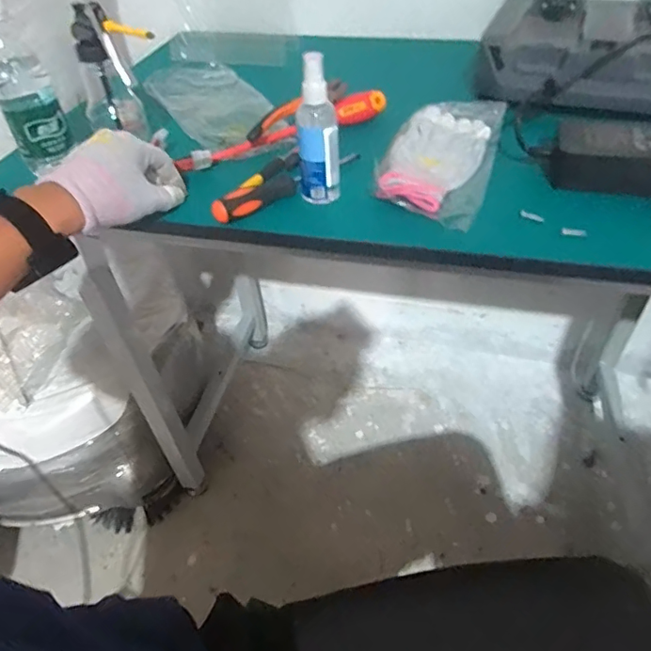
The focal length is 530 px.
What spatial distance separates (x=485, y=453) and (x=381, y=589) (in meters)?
0.700

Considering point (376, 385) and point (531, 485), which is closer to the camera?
point (531, 485)

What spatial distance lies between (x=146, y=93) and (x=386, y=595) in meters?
0.706

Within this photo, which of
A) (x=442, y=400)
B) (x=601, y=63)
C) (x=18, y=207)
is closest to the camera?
(x=18, y=207)

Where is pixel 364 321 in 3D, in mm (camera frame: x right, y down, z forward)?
(102, -11, 1381)

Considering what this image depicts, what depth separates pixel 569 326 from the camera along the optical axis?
1.210 meters

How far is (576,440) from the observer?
115.4 cm

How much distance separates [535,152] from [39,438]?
891 millimetres

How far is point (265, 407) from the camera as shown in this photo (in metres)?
1.254

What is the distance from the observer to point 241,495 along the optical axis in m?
1.122

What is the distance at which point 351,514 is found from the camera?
42.22 inches

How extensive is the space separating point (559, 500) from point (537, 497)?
40 mm

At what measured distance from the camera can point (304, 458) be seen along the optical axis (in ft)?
3.808

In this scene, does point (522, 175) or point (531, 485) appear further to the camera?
point (531, 485)

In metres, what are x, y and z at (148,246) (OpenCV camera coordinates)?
(-0.330, -0.146, 0.986)

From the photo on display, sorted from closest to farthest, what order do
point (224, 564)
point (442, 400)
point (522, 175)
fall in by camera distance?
point (522, 175)
point (224, 564)
point (442, 400)

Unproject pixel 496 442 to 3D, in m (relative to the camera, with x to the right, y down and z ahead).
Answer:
(0.375, 0.258, 1.163)

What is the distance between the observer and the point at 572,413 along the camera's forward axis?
1.202m

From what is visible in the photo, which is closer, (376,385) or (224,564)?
(224,564)

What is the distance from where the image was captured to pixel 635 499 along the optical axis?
102.3 cm

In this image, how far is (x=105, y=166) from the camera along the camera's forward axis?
468mm

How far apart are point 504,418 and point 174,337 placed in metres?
0.752

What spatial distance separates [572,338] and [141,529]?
3.361ft
